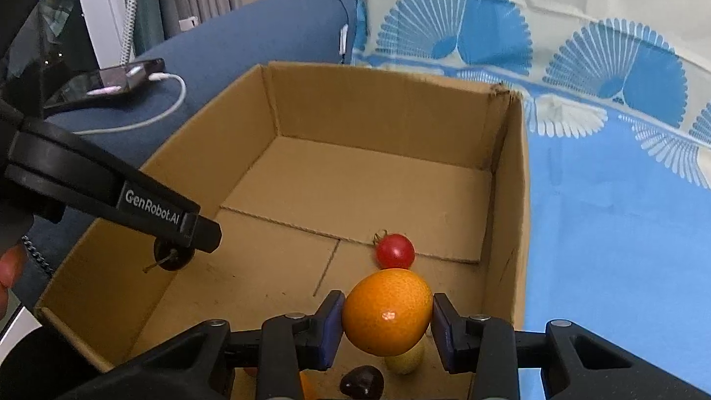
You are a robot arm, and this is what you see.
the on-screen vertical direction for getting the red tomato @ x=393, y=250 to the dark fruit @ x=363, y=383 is down
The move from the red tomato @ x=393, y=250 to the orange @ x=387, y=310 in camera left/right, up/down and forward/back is 0.4 cm to the left, 0.5 cm down and 16.8 cm back.
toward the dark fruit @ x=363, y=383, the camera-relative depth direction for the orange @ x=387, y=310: farther
